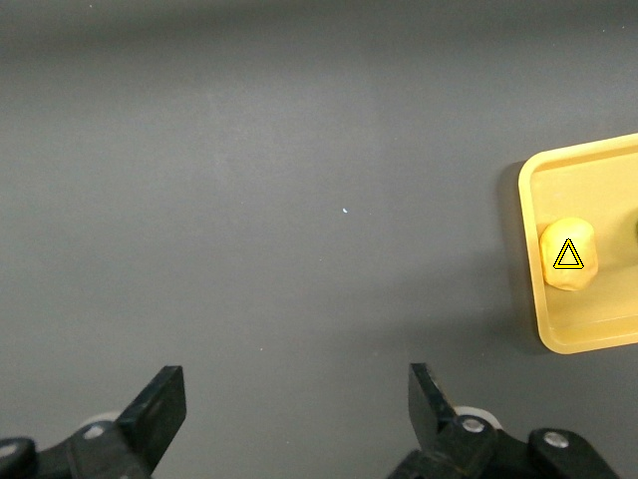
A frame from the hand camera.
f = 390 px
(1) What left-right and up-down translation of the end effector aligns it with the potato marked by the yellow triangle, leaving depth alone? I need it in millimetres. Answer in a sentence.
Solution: Move 306 mm right and 24 mm up.
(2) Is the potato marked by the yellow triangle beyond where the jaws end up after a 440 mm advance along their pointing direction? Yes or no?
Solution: no
